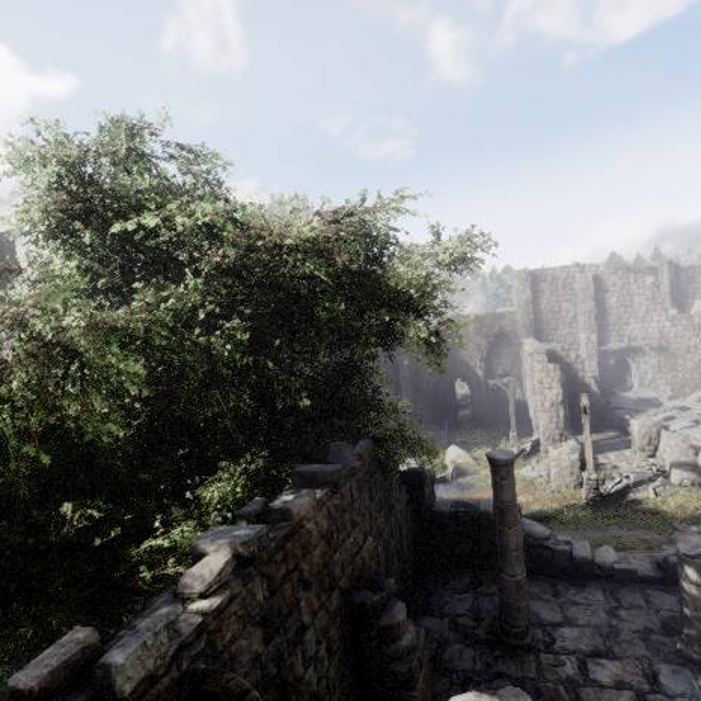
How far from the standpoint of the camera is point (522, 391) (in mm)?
42442

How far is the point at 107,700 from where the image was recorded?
12.3ft

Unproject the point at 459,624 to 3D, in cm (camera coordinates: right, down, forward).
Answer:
(250, 617, 1124)

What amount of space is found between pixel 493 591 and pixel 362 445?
20.1ft

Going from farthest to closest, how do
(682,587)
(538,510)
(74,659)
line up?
1. (538,510)
2. (682,587)
3. (74,659)

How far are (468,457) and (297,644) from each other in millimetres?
24786

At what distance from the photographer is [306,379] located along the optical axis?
34.0 feet

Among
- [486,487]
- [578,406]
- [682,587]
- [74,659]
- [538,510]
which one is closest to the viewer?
[74,659]

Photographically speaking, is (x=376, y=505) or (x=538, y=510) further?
(x=538, y=510)

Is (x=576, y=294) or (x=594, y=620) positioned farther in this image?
(x=576, y=294)

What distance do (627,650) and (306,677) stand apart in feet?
23.9

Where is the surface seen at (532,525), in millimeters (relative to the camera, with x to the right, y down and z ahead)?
(4887, 4613, 12906)

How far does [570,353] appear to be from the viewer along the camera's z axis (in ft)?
104

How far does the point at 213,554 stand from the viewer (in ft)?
18.1

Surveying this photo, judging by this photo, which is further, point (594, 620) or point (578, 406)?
point (578, 406)

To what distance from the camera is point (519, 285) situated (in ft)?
135

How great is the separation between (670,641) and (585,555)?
99.5 inches

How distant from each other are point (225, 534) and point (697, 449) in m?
29.5

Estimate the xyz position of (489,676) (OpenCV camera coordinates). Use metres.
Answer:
(2.74, 6.31, 9.71)

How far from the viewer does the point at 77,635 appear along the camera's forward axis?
13.6ft

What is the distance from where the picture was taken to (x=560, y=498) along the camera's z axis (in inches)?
875

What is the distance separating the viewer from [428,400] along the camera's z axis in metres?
42.7

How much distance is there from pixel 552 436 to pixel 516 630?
19.0 metres
